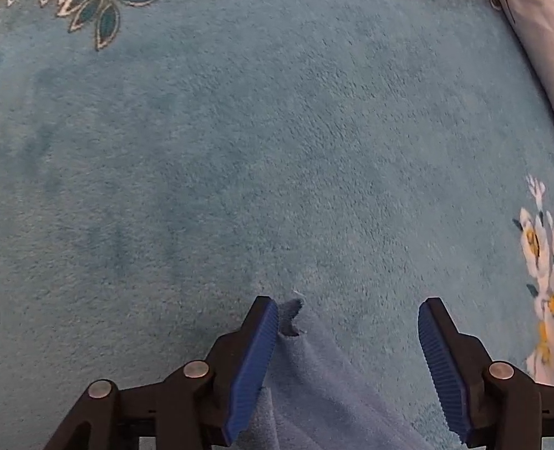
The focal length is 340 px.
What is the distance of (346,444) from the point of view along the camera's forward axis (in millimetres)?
127

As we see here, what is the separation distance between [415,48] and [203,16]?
0.445ft

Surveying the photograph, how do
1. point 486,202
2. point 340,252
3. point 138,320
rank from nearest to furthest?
point 138,320 < point 340,252 < point 486,202

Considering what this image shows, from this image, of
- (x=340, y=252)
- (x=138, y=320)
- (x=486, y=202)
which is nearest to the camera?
(x=138, y=320)

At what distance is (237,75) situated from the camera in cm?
14.2

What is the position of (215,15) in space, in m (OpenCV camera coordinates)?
(-0.035, -0.100, 0.143)

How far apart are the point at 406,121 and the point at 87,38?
170 millimetres

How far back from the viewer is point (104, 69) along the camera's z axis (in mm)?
121

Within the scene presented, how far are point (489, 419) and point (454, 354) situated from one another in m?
0.022

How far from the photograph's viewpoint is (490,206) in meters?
0.188

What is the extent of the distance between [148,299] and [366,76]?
0.152m

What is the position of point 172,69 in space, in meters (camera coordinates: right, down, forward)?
(-0.048, -0.065, 0.132)

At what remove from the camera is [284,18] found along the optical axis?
156mm

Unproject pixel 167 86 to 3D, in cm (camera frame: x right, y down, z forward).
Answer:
(-4.8, -5.7, 13.0)

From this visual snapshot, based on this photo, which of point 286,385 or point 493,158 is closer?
point 286,385

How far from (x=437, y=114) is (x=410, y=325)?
126 mm

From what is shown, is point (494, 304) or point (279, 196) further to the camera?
point (494, 304)

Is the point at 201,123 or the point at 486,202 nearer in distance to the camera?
the point at 201,123

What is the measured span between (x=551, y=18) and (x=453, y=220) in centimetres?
25.0

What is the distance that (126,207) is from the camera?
0.118m

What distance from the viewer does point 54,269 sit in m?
0.105

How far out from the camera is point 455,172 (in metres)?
0.180

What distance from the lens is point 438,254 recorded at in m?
0.166
